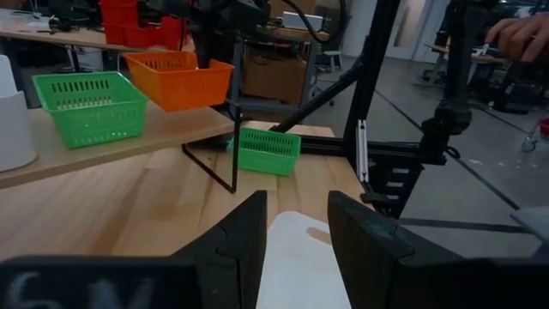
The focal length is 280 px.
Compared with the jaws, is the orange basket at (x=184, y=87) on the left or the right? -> Left!
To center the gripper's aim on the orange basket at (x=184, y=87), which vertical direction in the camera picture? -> The gripper should go up.
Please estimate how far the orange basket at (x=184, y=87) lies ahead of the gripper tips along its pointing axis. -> Something like 26.5 cm.
